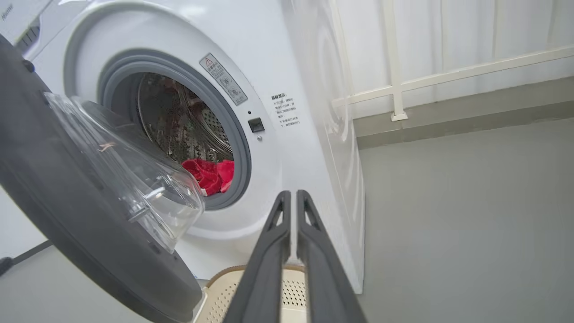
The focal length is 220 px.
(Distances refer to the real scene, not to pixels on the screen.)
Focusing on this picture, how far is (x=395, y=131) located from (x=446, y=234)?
506mm

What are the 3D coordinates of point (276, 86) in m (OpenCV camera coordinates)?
(-0.012, -0.099, 0.293)

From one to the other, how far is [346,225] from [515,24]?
3.534 feet

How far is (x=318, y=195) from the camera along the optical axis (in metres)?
0.368

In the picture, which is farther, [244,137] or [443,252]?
[443,252]

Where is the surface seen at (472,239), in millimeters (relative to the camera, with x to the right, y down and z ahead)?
(464, 196, 528)

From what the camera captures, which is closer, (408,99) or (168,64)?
(168,64)

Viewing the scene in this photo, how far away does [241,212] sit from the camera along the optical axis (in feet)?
1.596

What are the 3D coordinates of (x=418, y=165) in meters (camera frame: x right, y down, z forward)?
(0.505, 0.018, 0.824)

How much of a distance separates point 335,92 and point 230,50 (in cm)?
25.3

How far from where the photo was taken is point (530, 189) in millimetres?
572

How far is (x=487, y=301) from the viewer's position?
0.414 metres

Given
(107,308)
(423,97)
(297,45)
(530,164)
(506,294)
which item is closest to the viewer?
(297,45)

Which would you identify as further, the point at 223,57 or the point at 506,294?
the point at 506,294

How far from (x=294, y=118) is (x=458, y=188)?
658 millimetres

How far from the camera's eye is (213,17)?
271mm

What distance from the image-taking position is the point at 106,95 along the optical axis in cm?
40.6

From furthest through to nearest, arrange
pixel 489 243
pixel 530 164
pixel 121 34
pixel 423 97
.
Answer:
pixel 423 97
pixel 530 164
pixel 489 243
pixel 121 34

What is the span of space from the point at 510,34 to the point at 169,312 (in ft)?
4.372

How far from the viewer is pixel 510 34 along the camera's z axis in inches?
31.77

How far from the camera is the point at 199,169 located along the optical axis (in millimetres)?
564

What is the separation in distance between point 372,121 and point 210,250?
0.911 meters

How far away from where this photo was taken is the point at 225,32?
276 millimetres
